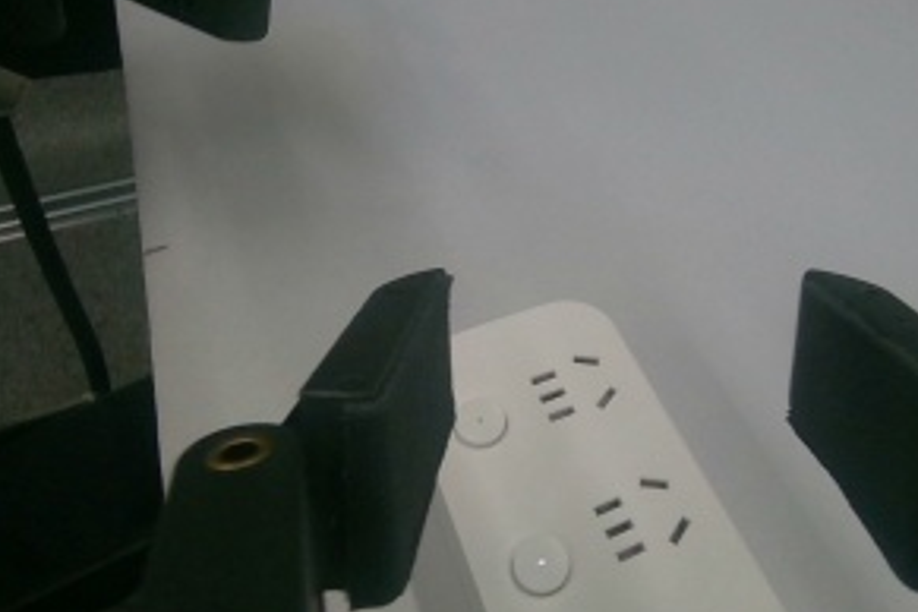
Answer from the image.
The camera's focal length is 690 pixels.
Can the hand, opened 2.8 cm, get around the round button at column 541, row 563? Yes
